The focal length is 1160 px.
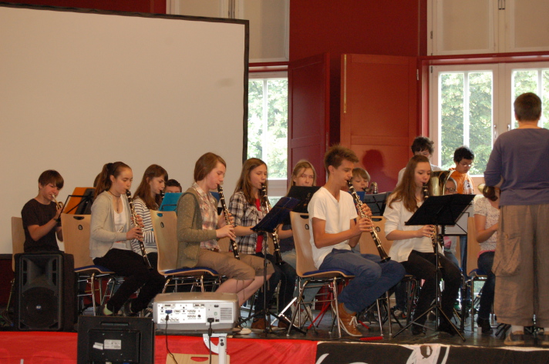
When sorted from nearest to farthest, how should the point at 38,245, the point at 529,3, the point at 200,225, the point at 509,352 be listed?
the point at 509,352, the point at 200,225, the point at 38,245, the point at 529,3

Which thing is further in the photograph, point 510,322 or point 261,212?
point 261,212

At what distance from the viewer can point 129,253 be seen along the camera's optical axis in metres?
8.73

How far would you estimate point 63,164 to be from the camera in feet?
40.2

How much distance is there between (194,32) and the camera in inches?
516

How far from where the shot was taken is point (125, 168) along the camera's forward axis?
8766 millimetres

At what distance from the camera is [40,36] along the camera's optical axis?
12.5 meters

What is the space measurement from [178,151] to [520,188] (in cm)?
668

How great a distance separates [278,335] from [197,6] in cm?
915

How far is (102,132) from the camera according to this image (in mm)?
12547

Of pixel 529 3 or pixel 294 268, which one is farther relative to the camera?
pixel 529 3

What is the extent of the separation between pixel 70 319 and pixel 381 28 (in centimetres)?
824

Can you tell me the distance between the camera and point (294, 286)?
28.9 ft

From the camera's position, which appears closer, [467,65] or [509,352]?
[509,352]

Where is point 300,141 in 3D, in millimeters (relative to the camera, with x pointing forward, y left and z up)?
(14562, -324, 503)

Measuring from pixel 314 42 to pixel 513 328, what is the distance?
865cm

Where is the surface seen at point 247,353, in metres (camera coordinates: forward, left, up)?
(6.48, 0.15, -0.96)

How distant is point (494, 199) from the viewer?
24.2ft

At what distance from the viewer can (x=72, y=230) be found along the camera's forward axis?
8.87 meters

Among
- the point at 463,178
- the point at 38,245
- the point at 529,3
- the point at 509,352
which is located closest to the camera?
the point at 509,352

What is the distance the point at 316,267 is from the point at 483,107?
285 inches

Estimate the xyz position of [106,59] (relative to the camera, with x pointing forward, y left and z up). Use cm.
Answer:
(1273, 184, 134)

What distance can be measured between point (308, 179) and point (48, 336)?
3435 mm
